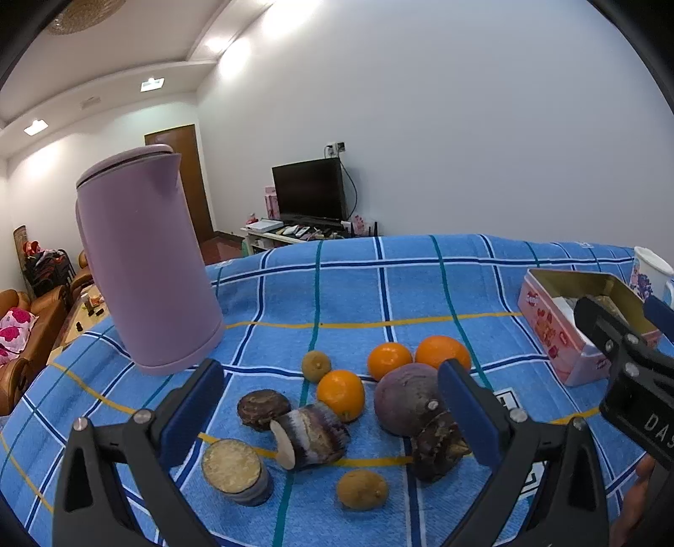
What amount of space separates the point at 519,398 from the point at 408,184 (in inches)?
57.56

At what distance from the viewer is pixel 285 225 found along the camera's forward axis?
2125 mm

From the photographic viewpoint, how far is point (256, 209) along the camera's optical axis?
2.761 m

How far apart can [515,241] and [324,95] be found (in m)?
1.828

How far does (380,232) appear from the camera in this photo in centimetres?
168.4

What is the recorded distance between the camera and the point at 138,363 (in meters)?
0.227

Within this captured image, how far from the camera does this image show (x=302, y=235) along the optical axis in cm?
179.2

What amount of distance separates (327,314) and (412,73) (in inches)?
59.75

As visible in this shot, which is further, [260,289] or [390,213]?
[390,213]

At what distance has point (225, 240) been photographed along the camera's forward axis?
3.804m

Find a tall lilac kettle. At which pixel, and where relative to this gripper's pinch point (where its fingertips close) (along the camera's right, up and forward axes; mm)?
(148, 269), offset (-170, 52, 67)

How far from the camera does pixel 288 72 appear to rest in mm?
1603

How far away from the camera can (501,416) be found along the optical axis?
6.2 centimetres

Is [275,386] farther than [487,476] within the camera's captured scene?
Yes

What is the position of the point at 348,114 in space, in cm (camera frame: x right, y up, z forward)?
(12.7, 117.5, 145.0)

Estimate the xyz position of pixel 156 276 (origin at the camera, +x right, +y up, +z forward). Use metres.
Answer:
(-0.165, 0.011, 0.204)

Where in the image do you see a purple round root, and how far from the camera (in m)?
(407, 404), 0.138 m

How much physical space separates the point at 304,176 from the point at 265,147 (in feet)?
2.779

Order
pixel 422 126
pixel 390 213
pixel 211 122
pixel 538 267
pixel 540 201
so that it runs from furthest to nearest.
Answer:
1. pixel 211 122
2. pixel 390 213
3. pixel 422 126
4. pixel 540 201
5. pixel 538 267
